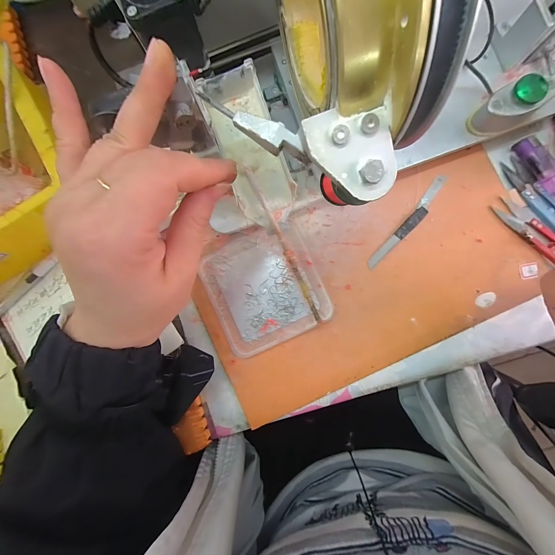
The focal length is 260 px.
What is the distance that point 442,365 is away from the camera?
0.26 meters

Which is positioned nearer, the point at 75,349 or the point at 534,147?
the point at 75,349

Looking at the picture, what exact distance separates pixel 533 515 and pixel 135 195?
277 millimetres

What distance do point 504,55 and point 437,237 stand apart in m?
0.17

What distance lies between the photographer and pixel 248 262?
267 millimetres

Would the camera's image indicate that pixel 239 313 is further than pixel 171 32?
Yes

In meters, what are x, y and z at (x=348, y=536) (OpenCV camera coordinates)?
(0.055, 0.203, 0.202)

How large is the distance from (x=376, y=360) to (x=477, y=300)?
112 millimetres

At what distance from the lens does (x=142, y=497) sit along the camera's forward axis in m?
0.19

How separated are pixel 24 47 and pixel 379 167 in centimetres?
42.7

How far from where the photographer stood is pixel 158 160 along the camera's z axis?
114 mm

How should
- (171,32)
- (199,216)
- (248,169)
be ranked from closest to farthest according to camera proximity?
(199,216)
(171,32)
(248,169)

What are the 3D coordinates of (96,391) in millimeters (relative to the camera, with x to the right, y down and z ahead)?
(-105, 67, 151)

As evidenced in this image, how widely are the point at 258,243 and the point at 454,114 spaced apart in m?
0.22

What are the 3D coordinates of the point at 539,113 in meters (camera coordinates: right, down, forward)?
(0.235, -0.147, 0.245)

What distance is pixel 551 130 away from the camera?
0.26 m

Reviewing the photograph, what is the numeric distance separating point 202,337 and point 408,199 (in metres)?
0.25

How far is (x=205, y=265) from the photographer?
268 millimetres

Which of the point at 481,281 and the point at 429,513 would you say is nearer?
the point at 429,513

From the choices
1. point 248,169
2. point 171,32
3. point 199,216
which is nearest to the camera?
point 199,216

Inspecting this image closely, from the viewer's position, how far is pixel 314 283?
0.26 m

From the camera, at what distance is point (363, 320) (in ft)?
0.85

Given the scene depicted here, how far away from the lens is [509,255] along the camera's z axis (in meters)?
0.26
